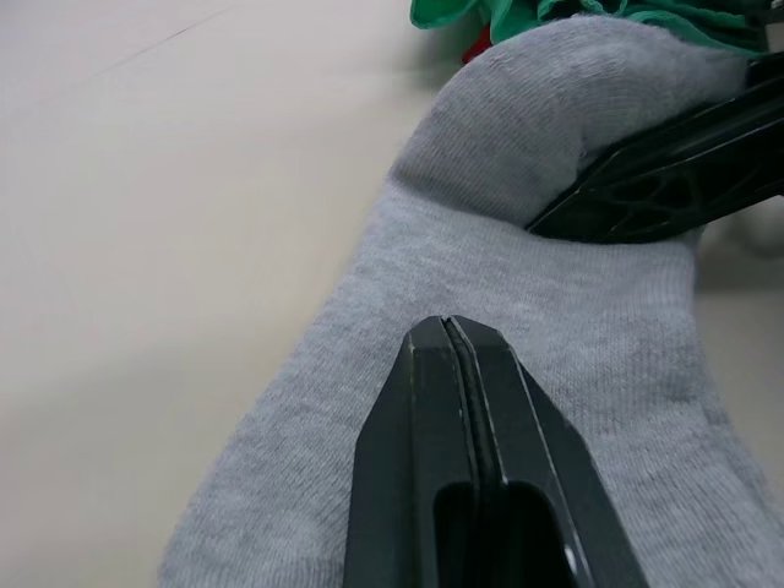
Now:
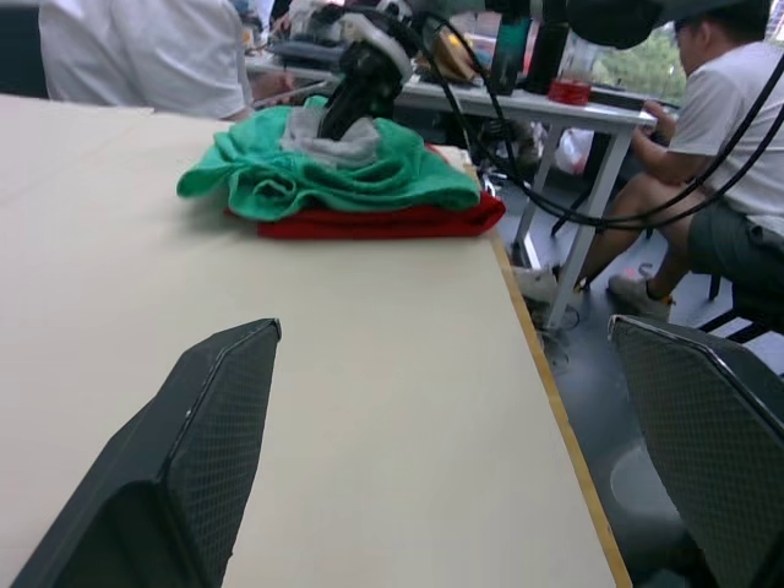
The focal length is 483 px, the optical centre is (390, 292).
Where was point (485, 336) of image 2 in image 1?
out of view
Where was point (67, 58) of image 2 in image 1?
out of view
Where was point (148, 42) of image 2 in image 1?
out of view
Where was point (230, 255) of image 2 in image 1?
hidden
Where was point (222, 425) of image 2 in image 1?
on the gripper
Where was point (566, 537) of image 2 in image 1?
out of view
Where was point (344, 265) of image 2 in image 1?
hidden
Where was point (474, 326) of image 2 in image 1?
out of view
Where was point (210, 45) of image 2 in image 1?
out of view
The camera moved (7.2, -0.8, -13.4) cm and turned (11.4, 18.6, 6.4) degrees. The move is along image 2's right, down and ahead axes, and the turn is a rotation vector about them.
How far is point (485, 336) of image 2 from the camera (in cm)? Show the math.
Same point in image 1: out of view, so can't triangulate
Estimated depth ≈ 29.9 cm
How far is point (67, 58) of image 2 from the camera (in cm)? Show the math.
Same point in image 1: out of view, so can't triangulate
Estimated depth ≈ 83.8 cm
